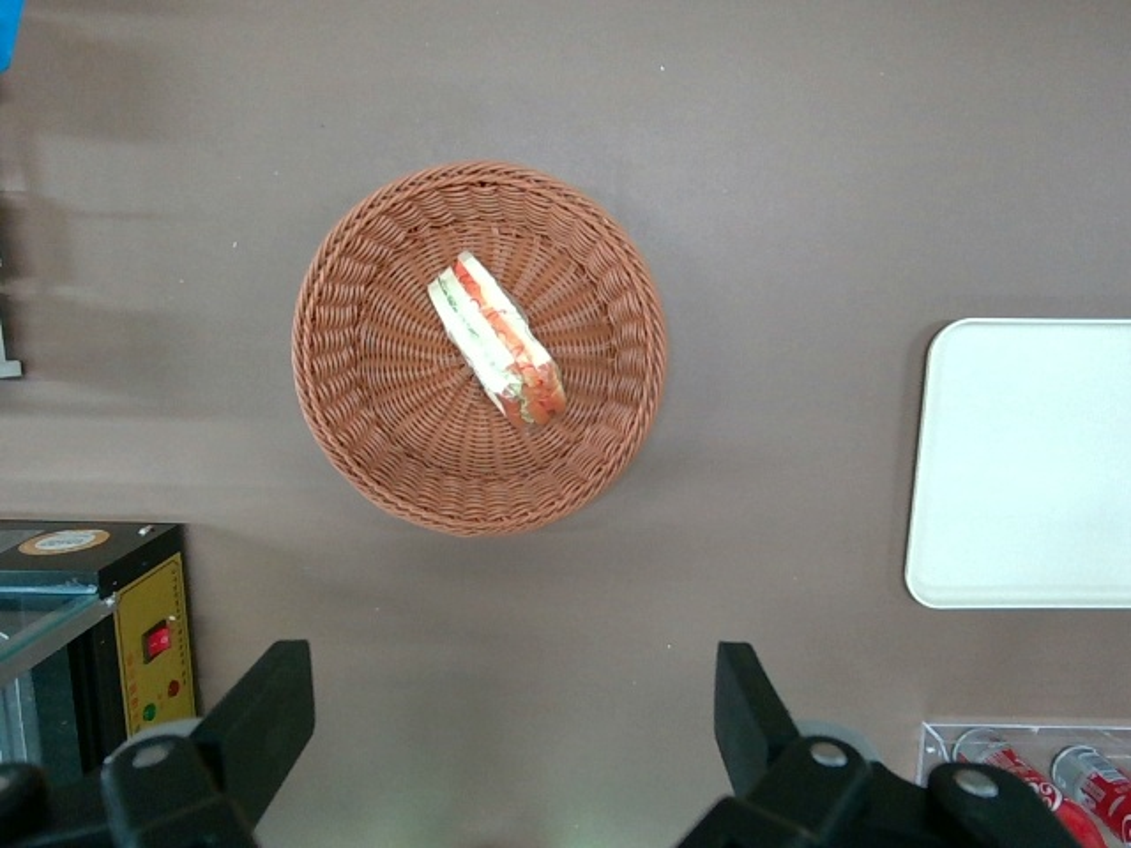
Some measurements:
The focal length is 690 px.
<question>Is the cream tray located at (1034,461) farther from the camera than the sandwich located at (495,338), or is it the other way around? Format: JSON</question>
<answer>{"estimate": "cream tray"}</answer>
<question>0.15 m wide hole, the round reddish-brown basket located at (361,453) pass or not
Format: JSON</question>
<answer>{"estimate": false}</answer>
